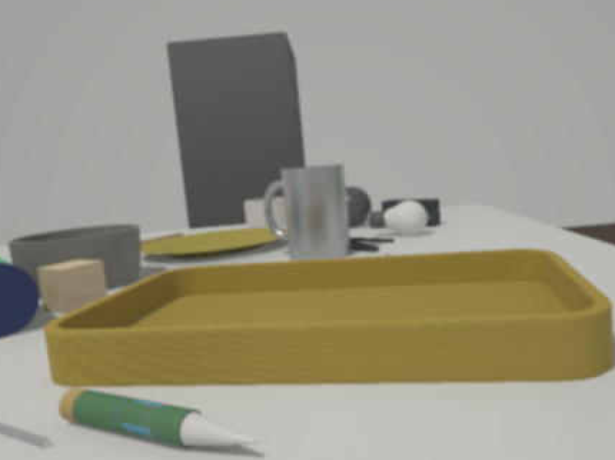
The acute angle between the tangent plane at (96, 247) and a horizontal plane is 88°.
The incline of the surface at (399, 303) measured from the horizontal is 0°.
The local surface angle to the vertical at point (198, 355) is 0°.
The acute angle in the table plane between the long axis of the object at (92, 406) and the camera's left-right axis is 31°.
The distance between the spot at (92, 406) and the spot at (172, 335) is 2 in.
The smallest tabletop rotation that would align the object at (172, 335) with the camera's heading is 76°.
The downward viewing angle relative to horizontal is 7°.
